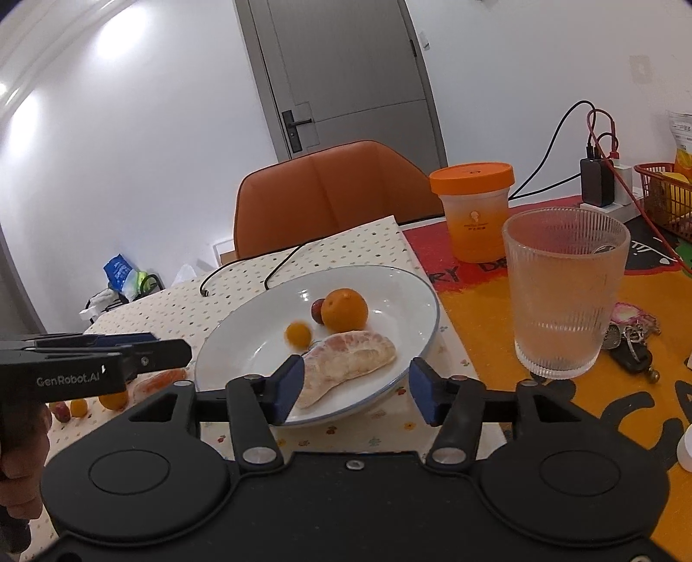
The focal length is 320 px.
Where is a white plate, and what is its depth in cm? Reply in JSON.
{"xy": [242, 346], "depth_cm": 29.2}
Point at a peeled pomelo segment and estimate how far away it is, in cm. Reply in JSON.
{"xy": [350, 363], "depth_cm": 23.6}
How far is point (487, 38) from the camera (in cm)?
77.4
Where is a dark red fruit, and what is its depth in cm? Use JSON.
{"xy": [317, 310], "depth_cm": 30.5}
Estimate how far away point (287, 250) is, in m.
0.59
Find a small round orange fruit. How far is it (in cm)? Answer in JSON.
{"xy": [299, 334], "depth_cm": 27.9}
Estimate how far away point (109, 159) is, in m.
1.48
